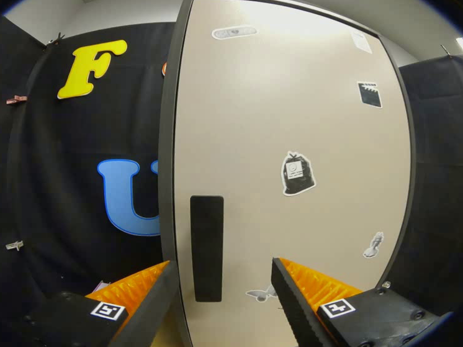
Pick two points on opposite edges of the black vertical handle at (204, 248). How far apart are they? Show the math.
Physical size: about 3.5 cm
Opposite edges: (191, 248), (223, 248)
Size in pixels = 223 - 191 = 32 px
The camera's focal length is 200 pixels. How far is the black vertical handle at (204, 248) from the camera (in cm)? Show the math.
Distance from the camera = focal length * physical size / size in pixels = 200 * 3.5 / 32 = 21.9 cm
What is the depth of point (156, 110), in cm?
68.1
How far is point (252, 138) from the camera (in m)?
0.21
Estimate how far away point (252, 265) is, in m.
0.22
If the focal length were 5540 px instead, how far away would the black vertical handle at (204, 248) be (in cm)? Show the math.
Distance from the camera = focal length * physical size / size in pixels = 5540 * 3.5 / 32 = 605.9 cm
